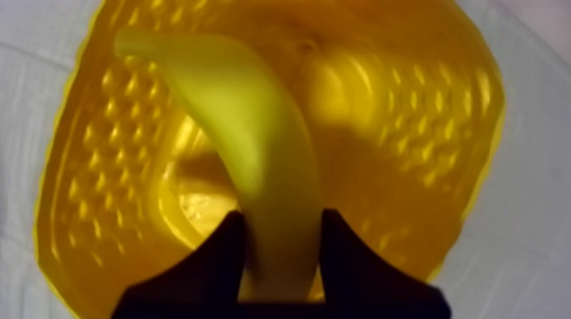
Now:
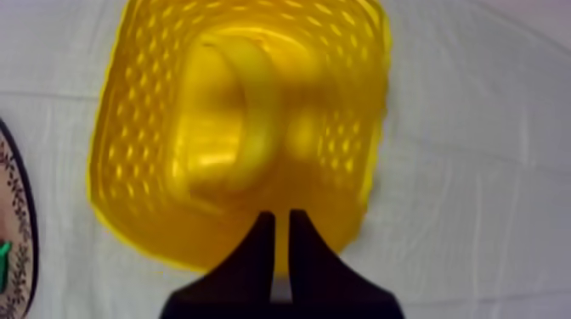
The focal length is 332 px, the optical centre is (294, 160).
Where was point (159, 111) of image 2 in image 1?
[150, 122]
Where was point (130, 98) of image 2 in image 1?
[105, 116]
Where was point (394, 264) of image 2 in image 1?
out of view
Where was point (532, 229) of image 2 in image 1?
out of view
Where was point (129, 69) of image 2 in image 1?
[106, 77]
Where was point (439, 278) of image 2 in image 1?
out of view
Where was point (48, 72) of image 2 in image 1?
[29, 22]
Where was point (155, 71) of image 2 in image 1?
[150, 72]
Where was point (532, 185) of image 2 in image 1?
[550, 279]
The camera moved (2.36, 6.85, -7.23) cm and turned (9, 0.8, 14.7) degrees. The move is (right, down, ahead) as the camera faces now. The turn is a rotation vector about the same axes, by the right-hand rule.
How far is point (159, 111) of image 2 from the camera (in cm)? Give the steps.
In image 1: (150, 122)
Lens distortion: too large to triangulate
Estimated depth ≈ 25.2 cm
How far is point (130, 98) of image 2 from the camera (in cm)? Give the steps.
In image 1: (105, 116)
Lens distortion: too large to triangulate
Estimated depth ≈ 21.0 cm
